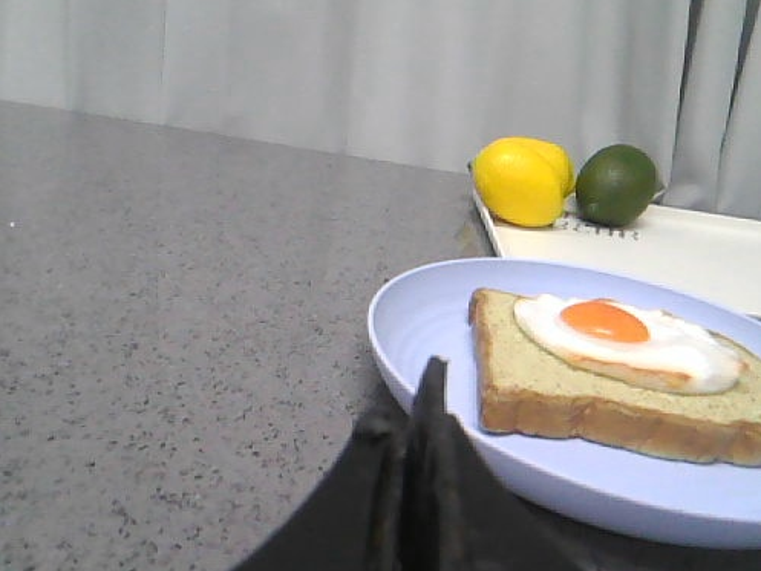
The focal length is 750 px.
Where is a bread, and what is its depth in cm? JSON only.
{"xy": [746, 424], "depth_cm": 30.7}
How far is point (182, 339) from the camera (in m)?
0.346
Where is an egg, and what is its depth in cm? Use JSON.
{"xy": [648, 348], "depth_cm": 33.3}
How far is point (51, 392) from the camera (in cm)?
29.0
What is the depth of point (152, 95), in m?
0.745
